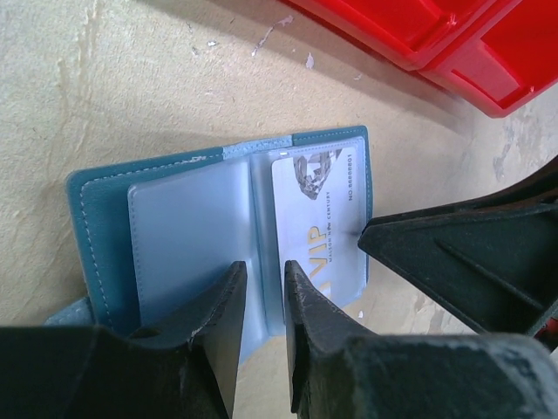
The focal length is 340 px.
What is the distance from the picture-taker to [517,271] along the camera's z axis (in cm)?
14.8

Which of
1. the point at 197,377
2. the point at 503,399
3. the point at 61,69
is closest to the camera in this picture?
the point at 503,399

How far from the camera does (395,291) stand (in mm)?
256

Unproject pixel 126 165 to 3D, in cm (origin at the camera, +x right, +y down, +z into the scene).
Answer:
(-5.1, -1.5, 11.0)

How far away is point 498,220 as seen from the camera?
0.151 metres

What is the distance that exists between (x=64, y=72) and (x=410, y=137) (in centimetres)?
20.2

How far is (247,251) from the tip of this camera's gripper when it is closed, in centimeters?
1.1

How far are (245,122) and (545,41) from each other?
22.3 centimetres

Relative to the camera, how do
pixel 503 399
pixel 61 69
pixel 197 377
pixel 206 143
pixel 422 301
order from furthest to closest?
pixel 422 301, pixel 206 143, pixel 61 69, pixel 197 377, pixel 503 399

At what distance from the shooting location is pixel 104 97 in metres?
0.115

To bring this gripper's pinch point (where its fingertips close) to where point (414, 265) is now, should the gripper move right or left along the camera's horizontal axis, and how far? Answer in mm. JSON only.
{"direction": "right", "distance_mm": 72}

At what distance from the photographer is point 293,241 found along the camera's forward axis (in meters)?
0.162

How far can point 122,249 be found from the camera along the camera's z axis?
0.110 metres

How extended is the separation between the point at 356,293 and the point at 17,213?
0.550 ft

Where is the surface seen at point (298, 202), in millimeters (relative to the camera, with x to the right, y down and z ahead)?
(7, -4, 159)

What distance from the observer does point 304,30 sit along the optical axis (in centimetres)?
16.2

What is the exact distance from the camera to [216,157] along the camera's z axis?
134 millimetres

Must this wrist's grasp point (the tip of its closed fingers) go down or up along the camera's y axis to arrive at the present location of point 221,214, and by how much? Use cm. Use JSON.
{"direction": "up", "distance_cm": 2.4}

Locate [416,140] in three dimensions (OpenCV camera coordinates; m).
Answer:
(0.094, -0.050, 0.238)

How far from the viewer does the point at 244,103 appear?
14.9cm

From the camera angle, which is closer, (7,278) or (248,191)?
(7,278)

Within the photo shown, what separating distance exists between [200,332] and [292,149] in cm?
10.1

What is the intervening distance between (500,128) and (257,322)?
309mm

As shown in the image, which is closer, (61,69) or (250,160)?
(61,69)

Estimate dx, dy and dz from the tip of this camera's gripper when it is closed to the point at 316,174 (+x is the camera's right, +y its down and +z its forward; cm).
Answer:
(2.4, -4.3, 1.5)

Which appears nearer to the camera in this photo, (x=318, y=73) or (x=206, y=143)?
(x=206, y=143)

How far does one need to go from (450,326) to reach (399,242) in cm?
22.0
